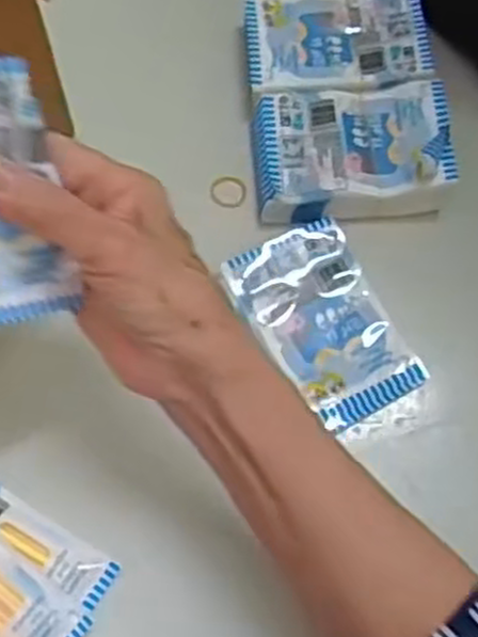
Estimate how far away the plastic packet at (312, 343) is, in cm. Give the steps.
Opposite edges: (272, 238), (386, 427)
True size ≈ 11.9 cm
Apparent size = √((386 − 272)² + (427 − 238)²) = 221 px
Focal length ≈ 840 px
Depth = focal length × true size ÷ apparent size = 840 × 11.9 ÷ 221 = 45.2 cm
